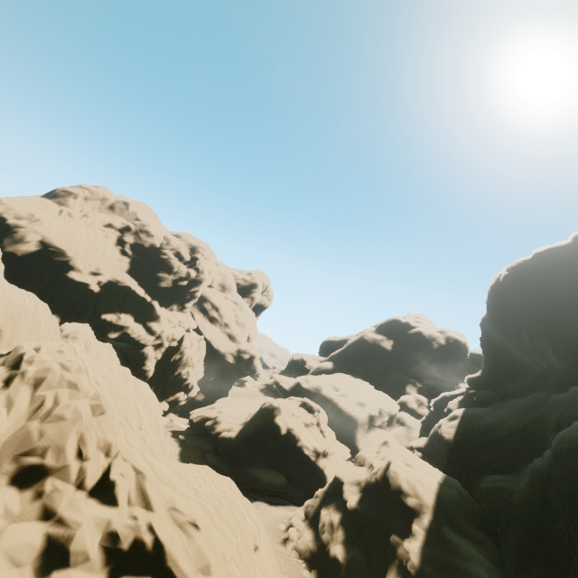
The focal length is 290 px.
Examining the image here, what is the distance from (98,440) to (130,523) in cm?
396

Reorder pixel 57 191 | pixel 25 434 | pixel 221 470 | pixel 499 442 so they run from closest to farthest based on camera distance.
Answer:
pixel 25 434 → pixel 499 442 → pixel 221 470 → pixel 57 191

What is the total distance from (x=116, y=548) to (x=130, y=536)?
19.0 inches

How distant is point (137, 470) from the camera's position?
13.1 metres

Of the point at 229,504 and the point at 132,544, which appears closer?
the point at 132,544

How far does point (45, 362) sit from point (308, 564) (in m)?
29.3

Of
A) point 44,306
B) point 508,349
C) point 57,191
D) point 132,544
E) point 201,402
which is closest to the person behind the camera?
point 132,544

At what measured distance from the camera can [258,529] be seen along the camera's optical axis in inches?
597

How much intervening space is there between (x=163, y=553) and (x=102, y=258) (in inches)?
2073

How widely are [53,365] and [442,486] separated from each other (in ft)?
115

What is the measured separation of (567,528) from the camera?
21.1 metres

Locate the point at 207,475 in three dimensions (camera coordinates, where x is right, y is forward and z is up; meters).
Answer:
(-4.62, 16.34, -10.55)

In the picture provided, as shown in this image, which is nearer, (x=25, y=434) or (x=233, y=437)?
(x=25, y=434)

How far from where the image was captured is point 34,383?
14.1 metres

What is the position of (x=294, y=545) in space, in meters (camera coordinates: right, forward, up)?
(0.60, 29.44, -26.08)

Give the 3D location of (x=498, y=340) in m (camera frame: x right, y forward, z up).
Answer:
(36.13, 49.94, -8.97)

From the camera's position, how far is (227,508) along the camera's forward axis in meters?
14.2

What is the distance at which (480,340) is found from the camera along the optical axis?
53.8 meters

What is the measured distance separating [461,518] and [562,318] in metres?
28.4

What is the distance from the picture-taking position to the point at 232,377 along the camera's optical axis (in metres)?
79.5

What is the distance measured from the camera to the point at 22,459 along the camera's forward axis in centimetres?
1167

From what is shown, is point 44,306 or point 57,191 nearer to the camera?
point 44,306

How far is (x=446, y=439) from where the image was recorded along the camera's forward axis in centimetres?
4006
